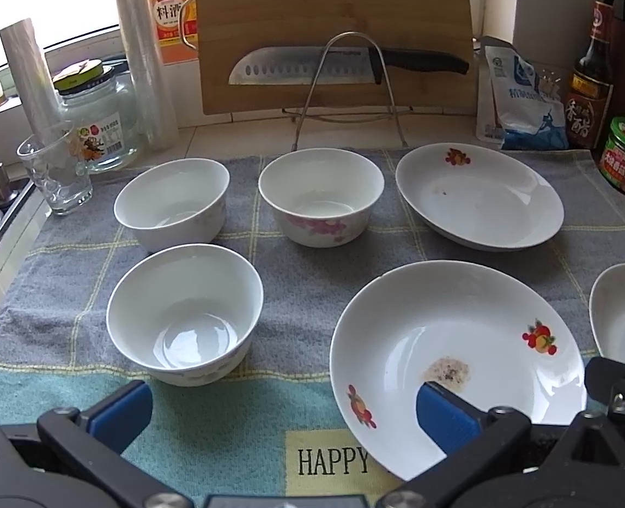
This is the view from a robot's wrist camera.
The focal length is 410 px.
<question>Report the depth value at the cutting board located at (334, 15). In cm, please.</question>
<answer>Around 44.2 cm</answer>
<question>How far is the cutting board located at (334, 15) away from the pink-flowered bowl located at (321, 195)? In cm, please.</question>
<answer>Around 24.2 cm</answer>
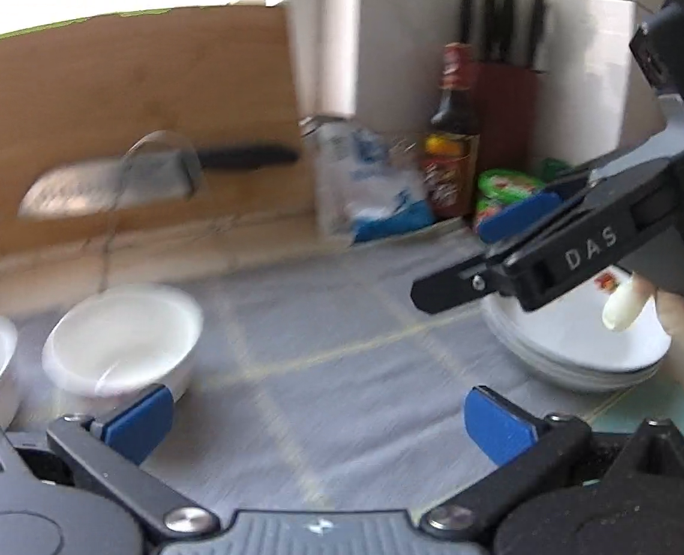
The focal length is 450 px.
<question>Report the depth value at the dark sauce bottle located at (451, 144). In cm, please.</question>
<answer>Around 53.1 cm</answer>
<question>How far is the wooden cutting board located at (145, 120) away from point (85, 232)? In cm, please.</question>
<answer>Around 12.9 cm</answer>
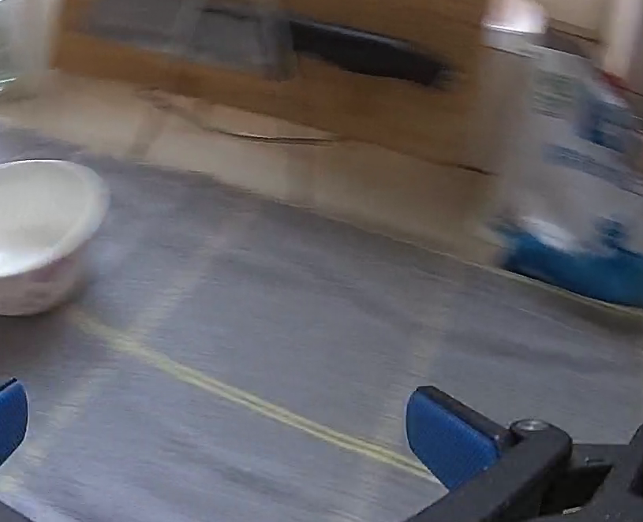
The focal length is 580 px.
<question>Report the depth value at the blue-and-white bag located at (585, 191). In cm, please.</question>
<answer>Around 35.1 cm</answer>
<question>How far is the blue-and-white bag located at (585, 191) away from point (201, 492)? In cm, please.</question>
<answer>Around 28.7 cm</answer>
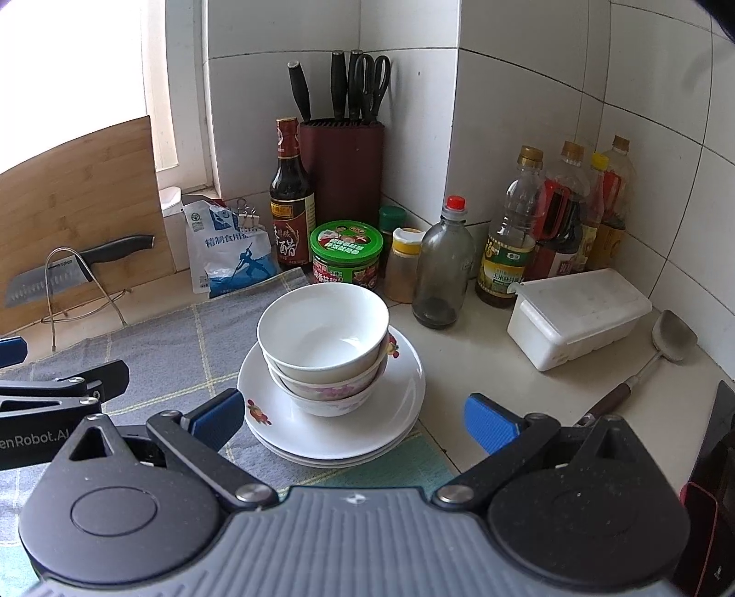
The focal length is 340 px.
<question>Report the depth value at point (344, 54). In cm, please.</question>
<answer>Around 48.7 cm</answer>
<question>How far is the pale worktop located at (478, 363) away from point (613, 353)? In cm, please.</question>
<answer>Around 25.2 cm</answer>
